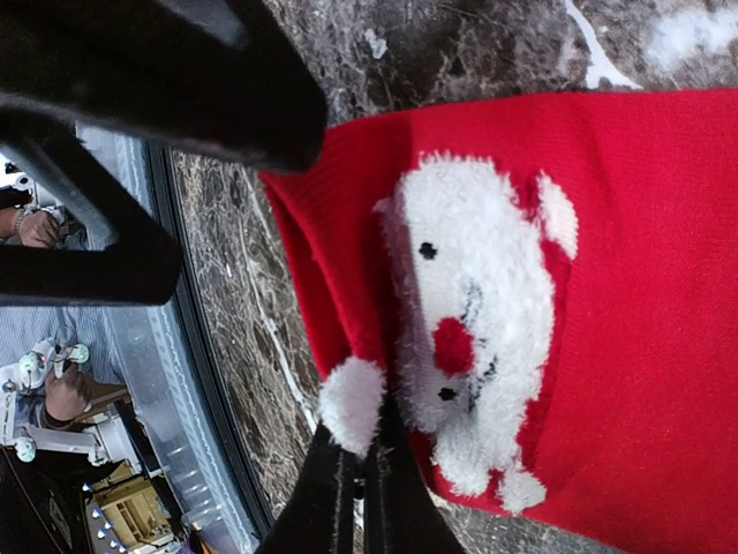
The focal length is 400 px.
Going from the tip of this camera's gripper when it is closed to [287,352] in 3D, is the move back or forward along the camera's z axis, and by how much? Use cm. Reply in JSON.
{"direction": "forward", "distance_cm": 5.1}

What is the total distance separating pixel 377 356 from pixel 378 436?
1.5cm

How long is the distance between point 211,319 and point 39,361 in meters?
0.868

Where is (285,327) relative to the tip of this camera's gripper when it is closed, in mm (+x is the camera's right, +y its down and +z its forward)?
(-25, -14, 47)

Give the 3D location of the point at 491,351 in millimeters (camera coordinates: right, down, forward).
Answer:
(23, 12, 64)

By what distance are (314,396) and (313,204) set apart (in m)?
0.080

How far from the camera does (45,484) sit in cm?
214.4

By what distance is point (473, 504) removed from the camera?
71 mm

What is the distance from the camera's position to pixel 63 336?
2.438 feet

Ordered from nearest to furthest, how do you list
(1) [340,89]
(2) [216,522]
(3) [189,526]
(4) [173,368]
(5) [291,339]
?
(1) [340,89] < (5) [291,339] < (4) [173,368] < (2) [216,522] < (3) [189,526]

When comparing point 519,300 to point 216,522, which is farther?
point 216,522

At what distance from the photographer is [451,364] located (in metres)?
0.070

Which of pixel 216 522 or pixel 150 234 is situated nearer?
pixel 150 234

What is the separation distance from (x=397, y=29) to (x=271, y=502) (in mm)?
223

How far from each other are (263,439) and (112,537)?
13.391ft

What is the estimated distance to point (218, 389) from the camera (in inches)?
7.86

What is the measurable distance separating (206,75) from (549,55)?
50 mm

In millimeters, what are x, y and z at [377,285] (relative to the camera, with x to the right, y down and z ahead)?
(4, 1, 73)

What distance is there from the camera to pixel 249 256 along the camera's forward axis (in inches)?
5.28

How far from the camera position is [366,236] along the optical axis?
7.1cm

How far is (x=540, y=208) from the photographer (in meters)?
0.054

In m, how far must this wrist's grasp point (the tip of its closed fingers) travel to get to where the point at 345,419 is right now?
0.017

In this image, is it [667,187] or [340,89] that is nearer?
[667,187]

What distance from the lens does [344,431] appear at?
6.4 centimetres

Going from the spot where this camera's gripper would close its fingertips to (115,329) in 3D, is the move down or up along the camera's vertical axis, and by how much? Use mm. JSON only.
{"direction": "down", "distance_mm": 44}

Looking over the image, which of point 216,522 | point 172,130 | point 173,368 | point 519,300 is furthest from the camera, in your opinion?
point 216,522

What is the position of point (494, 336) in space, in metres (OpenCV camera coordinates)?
(0.023, 0.010, 0.063)
